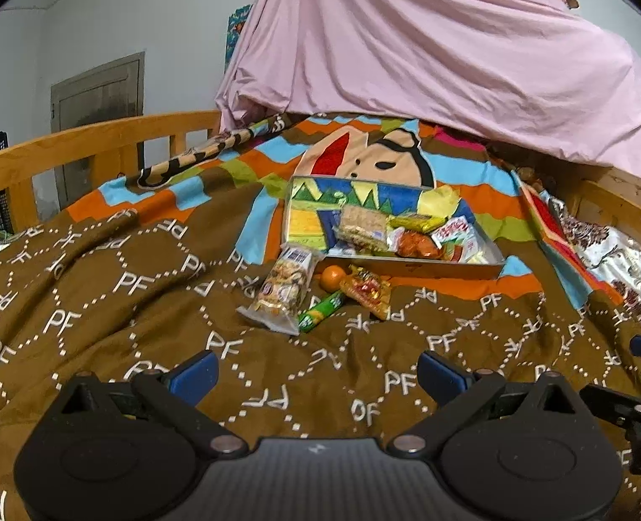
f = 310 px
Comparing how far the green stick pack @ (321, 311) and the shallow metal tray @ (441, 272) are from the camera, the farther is the shallow metal tray.
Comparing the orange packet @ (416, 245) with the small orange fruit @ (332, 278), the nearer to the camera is the small orange fruit.
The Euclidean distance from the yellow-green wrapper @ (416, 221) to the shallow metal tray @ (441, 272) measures 0.103 metres.
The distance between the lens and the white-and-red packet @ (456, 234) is 0.489 metres.
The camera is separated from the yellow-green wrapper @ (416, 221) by 0.496 metres.
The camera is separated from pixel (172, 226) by 0.336 metres.
